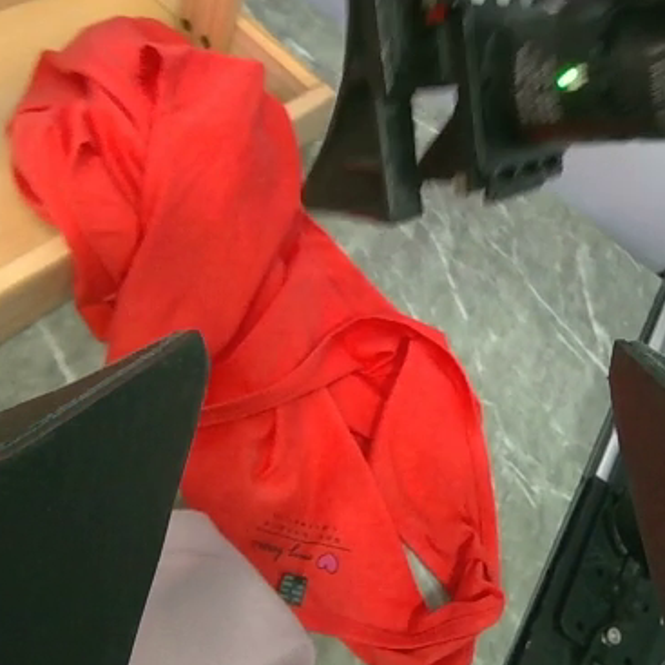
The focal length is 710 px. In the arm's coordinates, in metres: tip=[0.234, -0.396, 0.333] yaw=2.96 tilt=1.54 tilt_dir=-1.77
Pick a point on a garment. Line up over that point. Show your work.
Garment: pixel (337, 453)
Going straight down, the gripper lands at: (231, 571)
Error right in the picture ≈ 0.067 m
Error up in the picture ≈ 0.100 m
Picture right, in the arm's axes = (cos(yaw), sin(yaw)) = (cos(2.96), sin(2.96)) = (-0.984, 0.181)
Picture up, in the arm's axes = (-sin(yaw), cos(yaw)) = (-0.181, -0.984)
Move = error right × picture right + error up × picture up = 0.067 × (-0.984, 0.181) + 0.100 × (-0.181, -0.984) = (-0.084, -0.086) m
Target = tip + move = (0.234, -0.396) + (-0.084, -0.086) = (0.150, -0.482) m
Distance to move = √((-0.084)² + (-0.086)²) = 0.120 m
Lined up to begin with (within 0.02 m)? 0.120 ≥ 0.02, so no
